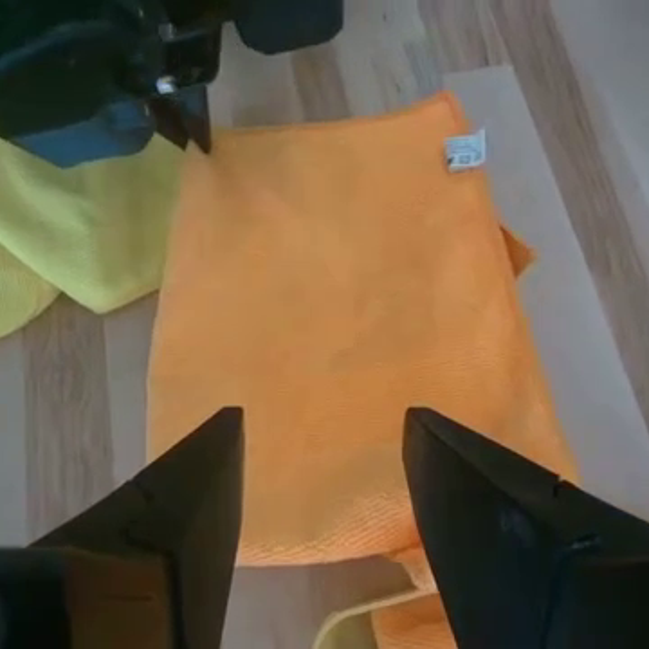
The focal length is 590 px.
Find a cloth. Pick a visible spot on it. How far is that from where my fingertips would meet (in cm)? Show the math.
Where the fingertips would meet: at (326, 428), depth ~ 10.9 cm
Cloth: at (341, 318), depth ~ 29.6 cm
Forward = object depth - fingertip depth = 29.6 - 10.9 = 18.7 cm
Right of the fingertips ~ 2.6 cm
Down from the fingertips ~ -2.4 cm
Distance = sqrt(forward**2 + right**2 + down**2) = sqrt(18.7**2 + 2.6**2 + (-2.4)**2) = 19.0 cm
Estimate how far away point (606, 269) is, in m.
0.308
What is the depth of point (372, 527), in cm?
23.9
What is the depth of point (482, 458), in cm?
8.1
